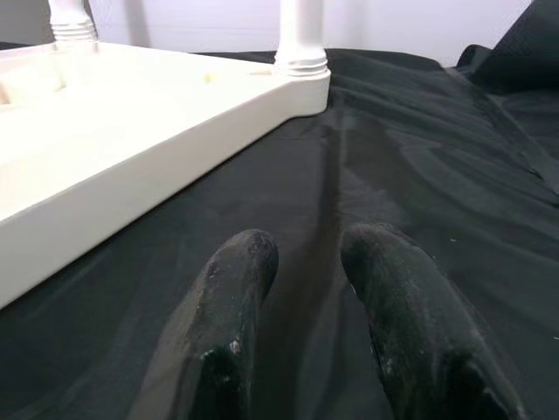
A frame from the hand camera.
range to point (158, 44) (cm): 58.1
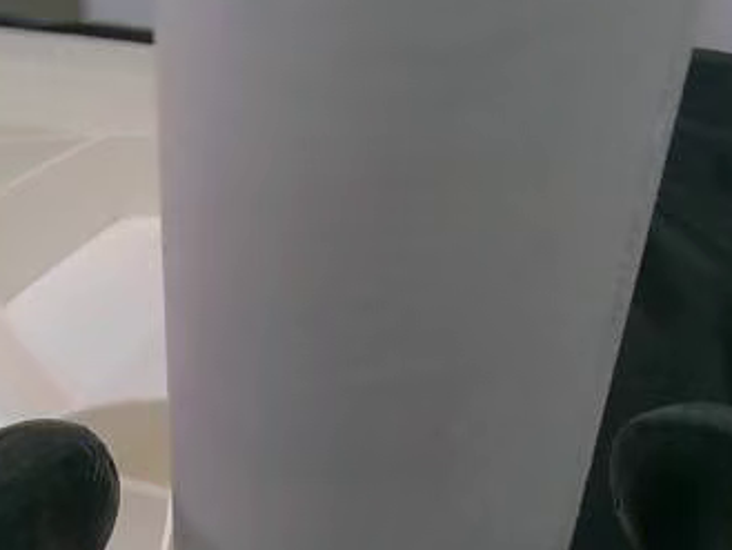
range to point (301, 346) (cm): 6.0
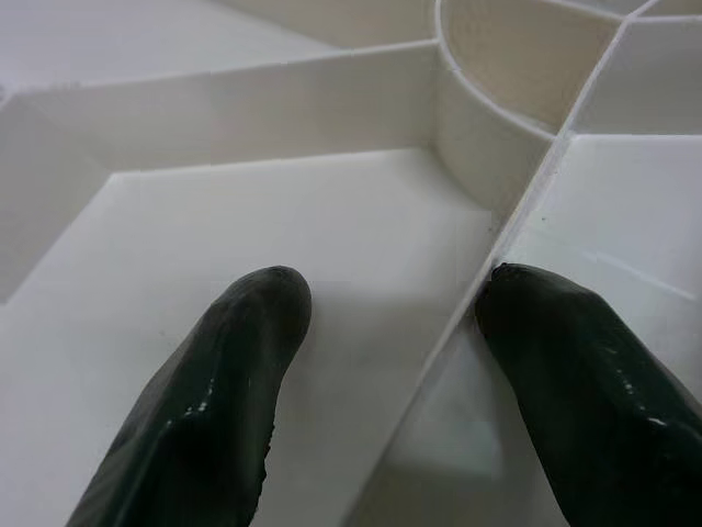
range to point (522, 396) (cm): 8.0
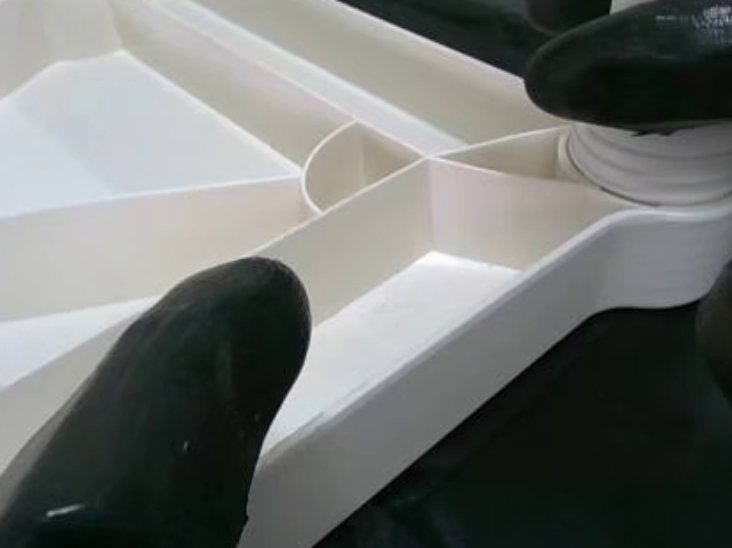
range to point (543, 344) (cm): 17.6
